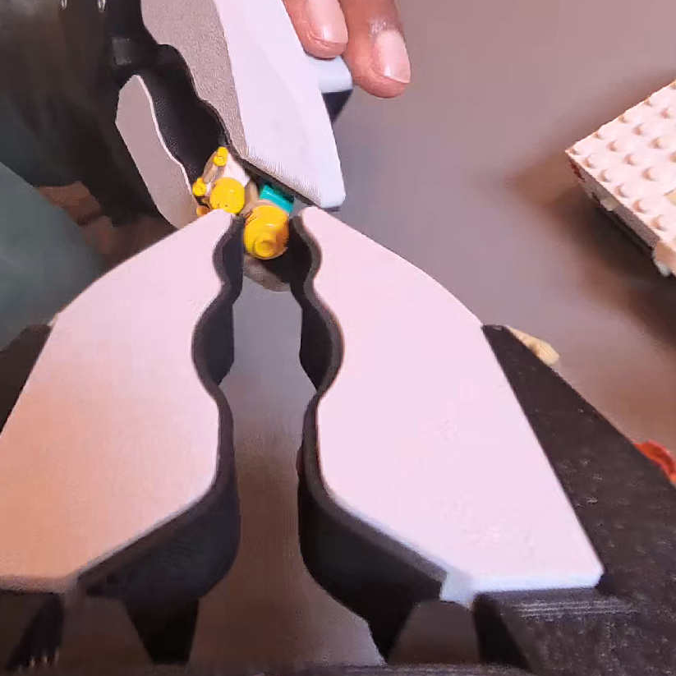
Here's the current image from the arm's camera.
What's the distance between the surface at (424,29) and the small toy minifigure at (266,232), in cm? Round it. 24 cm
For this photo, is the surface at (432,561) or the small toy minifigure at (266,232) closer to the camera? the surface at (432,561)
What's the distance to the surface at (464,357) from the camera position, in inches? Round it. 4 in
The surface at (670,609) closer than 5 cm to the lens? no
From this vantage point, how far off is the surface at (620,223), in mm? 203 mm
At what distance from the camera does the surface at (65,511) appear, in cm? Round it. 7 cm
